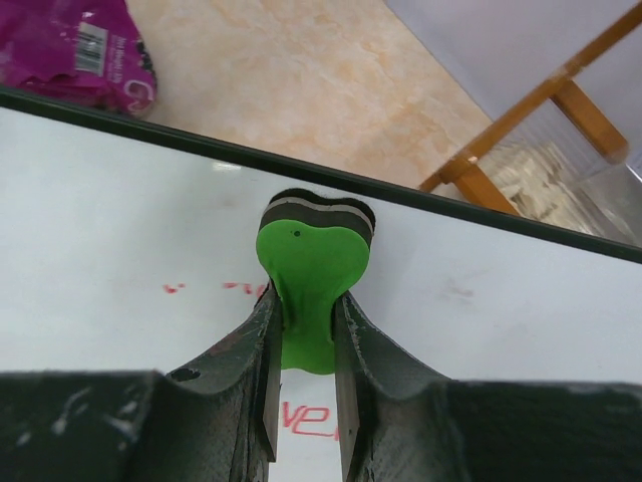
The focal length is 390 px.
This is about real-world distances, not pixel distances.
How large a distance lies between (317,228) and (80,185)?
8.2cm

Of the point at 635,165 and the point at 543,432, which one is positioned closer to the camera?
the point at 543,432

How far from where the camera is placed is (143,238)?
144 mm

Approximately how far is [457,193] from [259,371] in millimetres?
246

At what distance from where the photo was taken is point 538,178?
0.955 ft

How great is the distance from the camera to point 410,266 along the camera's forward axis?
15.9 cm

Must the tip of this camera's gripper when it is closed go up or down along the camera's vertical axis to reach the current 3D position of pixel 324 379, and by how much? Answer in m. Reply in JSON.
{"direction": "down", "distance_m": 0.052}

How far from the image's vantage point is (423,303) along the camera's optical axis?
171 millimetres

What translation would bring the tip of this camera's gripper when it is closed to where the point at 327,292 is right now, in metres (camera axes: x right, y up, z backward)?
(0.006, 0.004, 0.019)

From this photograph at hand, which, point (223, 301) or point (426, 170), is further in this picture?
point (426, 170)

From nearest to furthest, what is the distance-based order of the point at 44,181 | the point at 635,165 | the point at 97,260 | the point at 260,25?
1. the point at 44,181
2. the point at 97,260
3. the point at 635,165
4. the point at 260,25

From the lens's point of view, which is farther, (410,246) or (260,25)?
(260,25)

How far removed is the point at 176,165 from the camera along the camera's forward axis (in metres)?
0.13

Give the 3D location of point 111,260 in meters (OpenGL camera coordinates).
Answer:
(-0.080, -0.006, -0.150)

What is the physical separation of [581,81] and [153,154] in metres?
0.46

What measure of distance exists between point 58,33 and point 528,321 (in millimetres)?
370

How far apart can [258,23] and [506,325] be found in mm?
418

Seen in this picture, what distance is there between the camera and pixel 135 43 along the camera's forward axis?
0.33 m

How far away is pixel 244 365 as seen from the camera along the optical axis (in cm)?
8.1

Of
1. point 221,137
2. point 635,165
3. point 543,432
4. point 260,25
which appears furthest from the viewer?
point 260,25

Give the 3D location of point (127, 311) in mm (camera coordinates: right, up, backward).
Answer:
(-82, -28, -165)

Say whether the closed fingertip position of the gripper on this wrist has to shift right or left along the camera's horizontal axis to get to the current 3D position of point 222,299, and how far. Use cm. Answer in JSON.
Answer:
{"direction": "left", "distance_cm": 3.7}

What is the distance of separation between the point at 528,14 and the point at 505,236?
0.36 metres

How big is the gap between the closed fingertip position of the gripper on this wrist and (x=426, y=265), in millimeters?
49

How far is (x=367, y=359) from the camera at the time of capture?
0.277 feet

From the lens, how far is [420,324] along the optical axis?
177 millimetres

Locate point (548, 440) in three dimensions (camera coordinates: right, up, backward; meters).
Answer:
(0.018, -0.016, -0.031)
